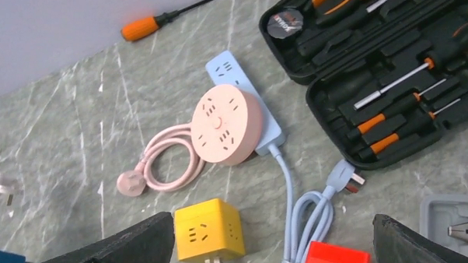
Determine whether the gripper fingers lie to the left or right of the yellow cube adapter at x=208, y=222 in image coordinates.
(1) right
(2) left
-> (1)
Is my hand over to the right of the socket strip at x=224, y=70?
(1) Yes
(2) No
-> (1)
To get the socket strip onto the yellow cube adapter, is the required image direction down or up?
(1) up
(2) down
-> (2)
